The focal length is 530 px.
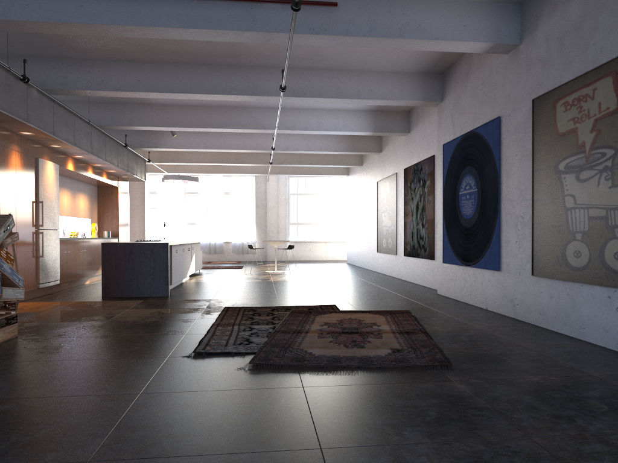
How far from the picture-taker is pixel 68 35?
7687 mm

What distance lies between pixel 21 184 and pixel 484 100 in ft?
24.3

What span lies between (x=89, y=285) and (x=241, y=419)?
32.3 ft

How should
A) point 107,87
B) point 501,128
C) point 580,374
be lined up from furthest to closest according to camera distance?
point 107,87 → point 501,128 → point 580,374

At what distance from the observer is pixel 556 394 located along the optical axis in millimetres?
3566

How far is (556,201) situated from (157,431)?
4.78 m

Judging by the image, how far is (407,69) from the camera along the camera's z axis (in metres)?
9.30

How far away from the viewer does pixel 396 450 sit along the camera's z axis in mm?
2647

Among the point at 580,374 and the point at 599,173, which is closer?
the point at 580,374

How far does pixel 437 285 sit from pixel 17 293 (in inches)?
265

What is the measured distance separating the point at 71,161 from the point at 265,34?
6.59 metres

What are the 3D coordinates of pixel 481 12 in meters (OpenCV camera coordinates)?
(1.85, -2.87, 6.63)

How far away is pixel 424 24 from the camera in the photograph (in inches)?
257

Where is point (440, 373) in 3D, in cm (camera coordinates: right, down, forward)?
(84, 101, 412)

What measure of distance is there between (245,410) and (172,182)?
13304 mm

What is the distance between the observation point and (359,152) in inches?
604

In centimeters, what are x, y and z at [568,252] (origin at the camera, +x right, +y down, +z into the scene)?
(251, 10, 566)

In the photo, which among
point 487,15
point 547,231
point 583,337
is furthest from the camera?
point 487,15

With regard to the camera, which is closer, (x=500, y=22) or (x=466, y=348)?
(x=466, y=348)

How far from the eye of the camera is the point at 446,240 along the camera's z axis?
9.37 meters

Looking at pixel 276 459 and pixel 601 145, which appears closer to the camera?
pixel 276 459

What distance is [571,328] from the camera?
5.63 meters

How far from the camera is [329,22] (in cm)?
638
